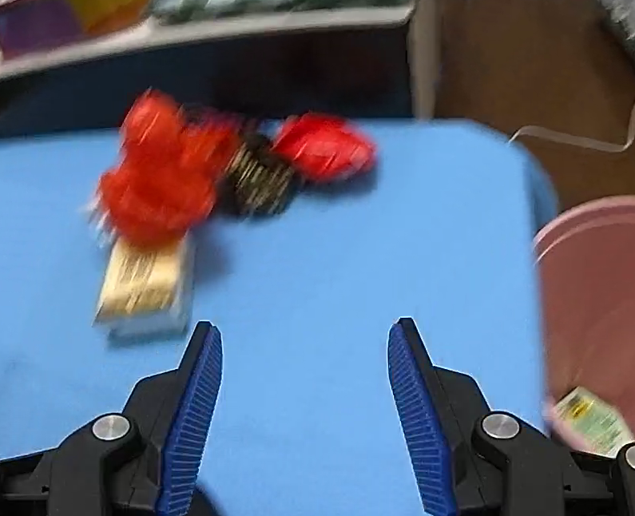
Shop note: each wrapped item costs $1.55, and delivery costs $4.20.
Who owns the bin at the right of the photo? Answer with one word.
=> Unknown
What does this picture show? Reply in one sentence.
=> A two-fingered gripper is open over a table with a cluster of shiny wrapped items and a small packet on it, next to a bin.
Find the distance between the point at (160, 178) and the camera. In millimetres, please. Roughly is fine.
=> 281 millimeters
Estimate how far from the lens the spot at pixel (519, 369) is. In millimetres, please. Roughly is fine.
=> 234 millimeters
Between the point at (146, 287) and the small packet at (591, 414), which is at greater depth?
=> the small packet
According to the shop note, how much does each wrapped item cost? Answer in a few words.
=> $1.55 each
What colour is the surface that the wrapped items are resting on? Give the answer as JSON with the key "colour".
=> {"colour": "blue"}
